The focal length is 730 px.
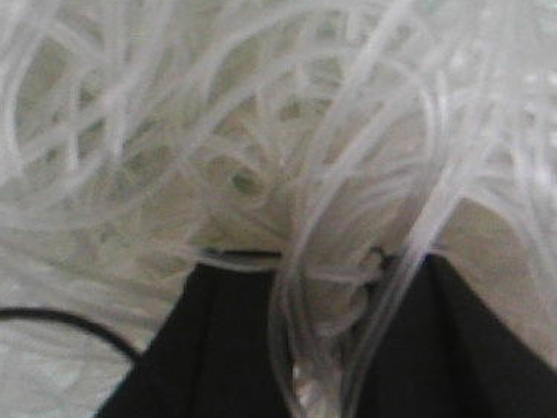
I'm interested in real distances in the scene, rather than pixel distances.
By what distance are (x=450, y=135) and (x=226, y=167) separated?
37mm

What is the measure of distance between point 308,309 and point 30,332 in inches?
2.05

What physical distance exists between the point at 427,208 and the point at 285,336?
0.035 metres

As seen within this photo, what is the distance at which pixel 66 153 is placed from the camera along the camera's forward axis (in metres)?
0.122

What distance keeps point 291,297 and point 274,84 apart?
0.035m

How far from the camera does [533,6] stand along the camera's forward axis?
0.120 meters

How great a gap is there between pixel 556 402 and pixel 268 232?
0.055 meters

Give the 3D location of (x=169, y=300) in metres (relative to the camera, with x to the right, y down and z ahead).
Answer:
(-0.018, 0.015, 0.127)

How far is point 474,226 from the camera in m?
0.126

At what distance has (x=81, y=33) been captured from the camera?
0.389 ft

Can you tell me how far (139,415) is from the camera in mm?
80

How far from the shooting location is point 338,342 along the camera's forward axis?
105mm

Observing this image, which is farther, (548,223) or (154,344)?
(548,223)

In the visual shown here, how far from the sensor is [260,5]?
0.386 ft

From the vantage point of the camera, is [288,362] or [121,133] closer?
[288,362]

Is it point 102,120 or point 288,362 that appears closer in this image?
point 288,362

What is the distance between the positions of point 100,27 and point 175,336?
54mm

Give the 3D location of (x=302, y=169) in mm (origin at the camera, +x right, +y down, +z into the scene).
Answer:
(4, -6, 118)

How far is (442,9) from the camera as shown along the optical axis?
11.6 cm

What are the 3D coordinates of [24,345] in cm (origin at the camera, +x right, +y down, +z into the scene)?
(-4.3, 2.3, 13.1)

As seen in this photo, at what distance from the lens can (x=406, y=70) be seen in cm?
11.6
